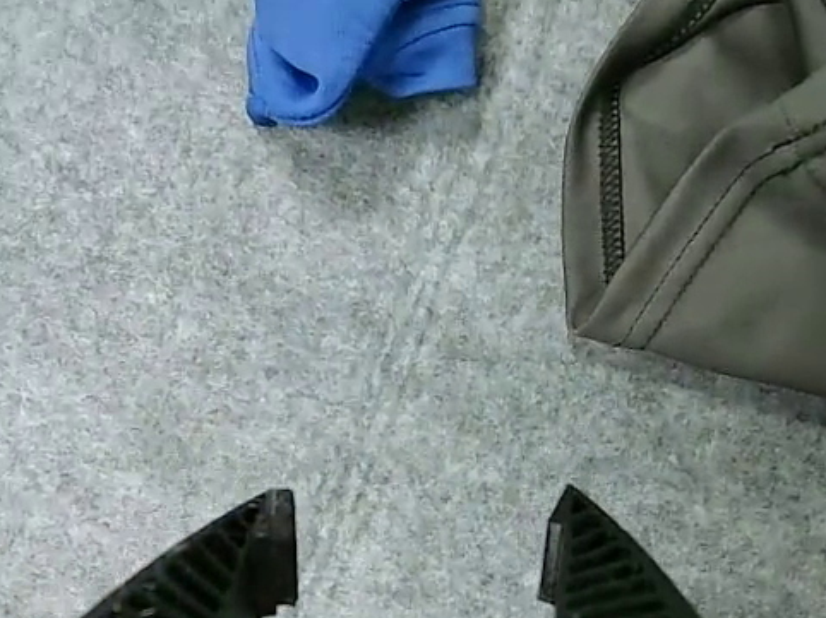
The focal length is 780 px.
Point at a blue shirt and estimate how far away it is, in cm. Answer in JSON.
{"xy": [362, 41], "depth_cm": 22.1}
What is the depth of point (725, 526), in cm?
23.4
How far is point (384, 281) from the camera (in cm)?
25.7
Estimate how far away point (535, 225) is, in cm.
24.5
